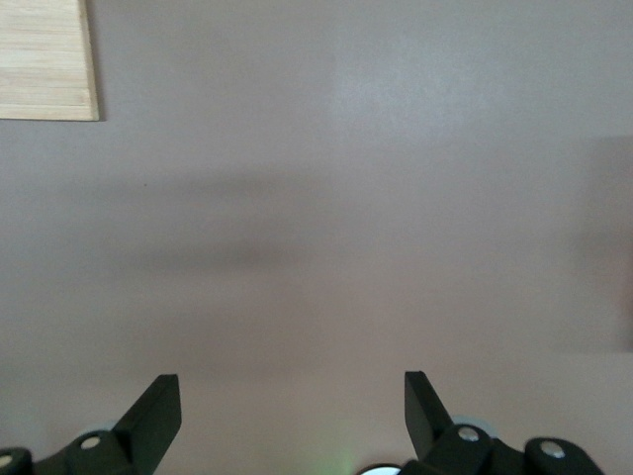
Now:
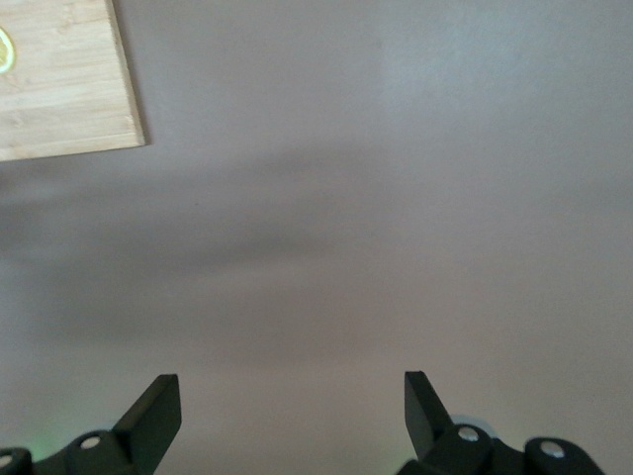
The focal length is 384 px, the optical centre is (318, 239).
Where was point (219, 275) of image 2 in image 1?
[159, 257]
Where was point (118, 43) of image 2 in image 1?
[83, 17]
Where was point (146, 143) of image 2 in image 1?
[100, 119]
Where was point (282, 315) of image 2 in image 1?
[218, 302]
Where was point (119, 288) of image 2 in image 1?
[51, 262]
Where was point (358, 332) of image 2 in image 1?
[290, 324]
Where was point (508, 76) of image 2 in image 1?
[440, 103]
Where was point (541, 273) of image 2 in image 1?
[456, 280]
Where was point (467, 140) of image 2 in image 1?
[402, 154]
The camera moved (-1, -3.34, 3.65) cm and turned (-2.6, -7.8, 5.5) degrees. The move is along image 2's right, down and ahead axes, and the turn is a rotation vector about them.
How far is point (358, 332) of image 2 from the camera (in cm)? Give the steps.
Same point in image 1: (290, 324)
Lens distortion: small
With the camera's turn undone = (290, 324) rotated by (2.6, 7.8, -5.5) degrees = (350, 306)
Shift in y = 306 - 332 = -26 px
Pixels from centre = 306 - 239 = 67 px
Depth = (focal length · move down - pixels from centre · move ahead) / shift = (384 · (-3.34) - 67 · 3.65) / (-26) = (-1282.56 - 244.55) / (-26) = -1527.11 / (-26) = 58.7 cm
